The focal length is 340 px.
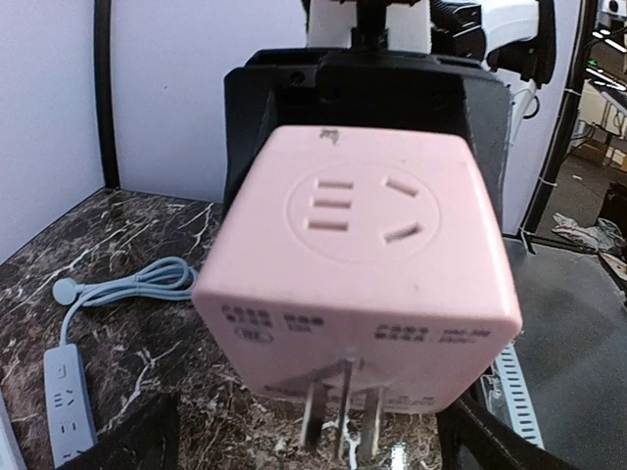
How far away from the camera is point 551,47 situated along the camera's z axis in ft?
0.98

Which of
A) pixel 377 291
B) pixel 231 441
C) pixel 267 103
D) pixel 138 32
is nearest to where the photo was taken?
pixel 377 291

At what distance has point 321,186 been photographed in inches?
2.86

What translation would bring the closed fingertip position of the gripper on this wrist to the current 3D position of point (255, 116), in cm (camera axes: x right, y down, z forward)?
(-2.0, -9.6, 2.1)

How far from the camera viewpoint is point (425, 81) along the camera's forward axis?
10.4 cm

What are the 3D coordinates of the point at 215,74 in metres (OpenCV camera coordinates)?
(-0.185, -0.331, 0.619)

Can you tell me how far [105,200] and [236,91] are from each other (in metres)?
0.67

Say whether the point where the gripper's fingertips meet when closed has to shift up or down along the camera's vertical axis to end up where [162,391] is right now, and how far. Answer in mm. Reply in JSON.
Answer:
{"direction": "down", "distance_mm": 110}

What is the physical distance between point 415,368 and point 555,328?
1.784 ft

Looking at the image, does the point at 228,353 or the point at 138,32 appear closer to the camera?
the point at 228,353

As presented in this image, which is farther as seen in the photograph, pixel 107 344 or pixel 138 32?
pixel 138 32

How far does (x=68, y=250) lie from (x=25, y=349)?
22.4 cm

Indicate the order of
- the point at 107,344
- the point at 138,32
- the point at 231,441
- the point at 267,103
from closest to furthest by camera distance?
the point at 267,103
the point at 231,441
the point at 107,344
the point at 138,32

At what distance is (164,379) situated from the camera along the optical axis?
0.32 metres

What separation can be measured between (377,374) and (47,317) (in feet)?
1.55

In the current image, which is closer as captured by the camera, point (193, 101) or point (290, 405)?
point (290, 405)

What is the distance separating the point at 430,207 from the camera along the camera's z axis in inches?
2.57

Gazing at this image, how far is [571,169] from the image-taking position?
15.764ft

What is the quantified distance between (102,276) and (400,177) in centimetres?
50.2

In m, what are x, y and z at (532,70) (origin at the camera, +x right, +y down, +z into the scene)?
(0.291, -0.212, 0.326)

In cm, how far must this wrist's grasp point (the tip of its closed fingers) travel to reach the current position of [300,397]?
1.6

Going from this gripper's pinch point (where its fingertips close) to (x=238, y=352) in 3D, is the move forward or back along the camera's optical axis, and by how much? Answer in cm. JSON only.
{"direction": "back", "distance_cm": 2.3}

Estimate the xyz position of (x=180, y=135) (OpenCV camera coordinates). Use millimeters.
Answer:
(-280, -226, 698)

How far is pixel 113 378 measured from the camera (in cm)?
30.8

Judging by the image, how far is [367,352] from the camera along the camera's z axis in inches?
2.38

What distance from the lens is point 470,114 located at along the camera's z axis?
0.305ft
